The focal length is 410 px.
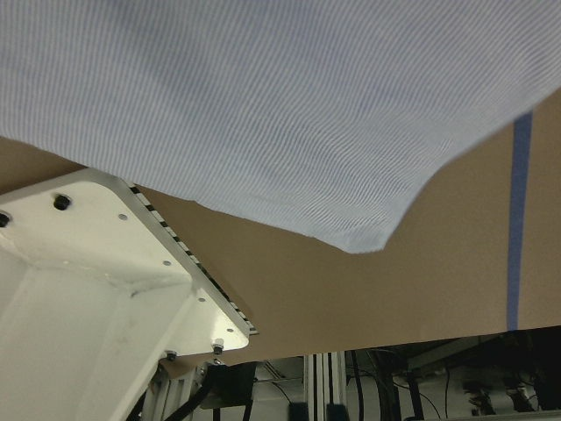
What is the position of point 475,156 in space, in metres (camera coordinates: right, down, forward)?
(0.125, -0.034, 0.261)

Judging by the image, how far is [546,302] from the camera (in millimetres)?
379

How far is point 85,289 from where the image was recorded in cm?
39.4

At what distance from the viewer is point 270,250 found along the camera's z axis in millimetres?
352

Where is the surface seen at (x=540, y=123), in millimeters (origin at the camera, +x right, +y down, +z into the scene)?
(155, -51, 241)

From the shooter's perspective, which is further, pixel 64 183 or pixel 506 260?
pixel 506 260

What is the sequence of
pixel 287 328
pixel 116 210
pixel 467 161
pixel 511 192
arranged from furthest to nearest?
1. pixel 287 328
2. pixel 116 210
3. pixel 511 192
4. pixel 467 161

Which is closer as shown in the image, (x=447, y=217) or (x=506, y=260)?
(x=447, y=217)

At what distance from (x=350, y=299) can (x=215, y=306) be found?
137 mm

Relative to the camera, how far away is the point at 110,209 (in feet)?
1.03

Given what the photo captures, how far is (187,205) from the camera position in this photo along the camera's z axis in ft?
1.04

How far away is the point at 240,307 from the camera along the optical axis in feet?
1.40

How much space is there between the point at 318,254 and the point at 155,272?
155 millimetres

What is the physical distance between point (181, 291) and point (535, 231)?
304 millimetres

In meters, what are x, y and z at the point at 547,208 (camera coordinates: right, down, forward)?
(0.193, -0.001, 0.294)

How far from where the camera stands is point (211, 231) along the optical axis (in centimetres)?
34.1

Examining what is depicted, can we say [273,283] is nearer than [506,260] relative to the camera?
No

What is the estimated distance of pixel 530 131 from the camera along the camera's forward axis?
246 mm

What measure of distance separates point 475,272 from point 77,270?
1.221 ft

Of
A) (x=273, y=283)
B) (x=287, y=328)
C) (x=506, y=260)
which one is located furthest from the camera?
(x=287, y=328)

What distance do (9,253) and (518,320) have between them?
49.5cm

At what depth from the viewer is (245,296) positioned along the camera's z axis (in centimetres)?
41.2

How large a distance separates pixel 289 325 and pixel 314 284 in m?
0.09
